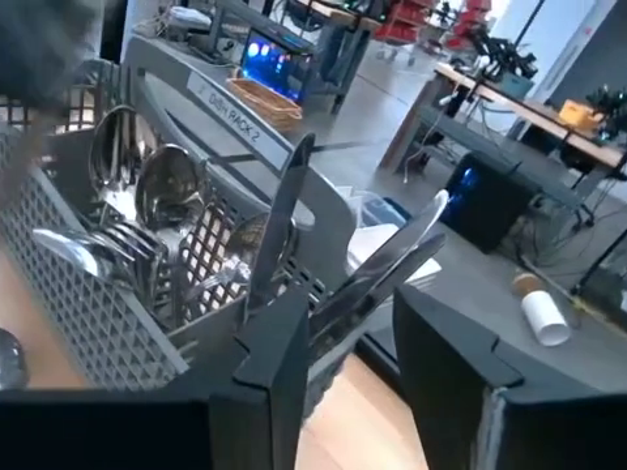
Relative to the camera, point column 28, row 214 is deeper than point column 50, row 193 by 4 cm.
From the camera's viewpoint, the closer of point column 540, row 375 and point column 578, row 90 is point column 540, row 375.
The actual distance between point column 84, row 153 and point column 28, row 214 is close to 6 cm.
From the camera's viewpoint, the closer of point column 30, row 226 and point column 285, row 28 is point column 30, row 226.
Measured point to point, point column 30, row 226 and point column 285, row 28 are 335 cm apart.
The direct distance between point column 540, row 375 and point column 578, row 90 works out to 422 cm.
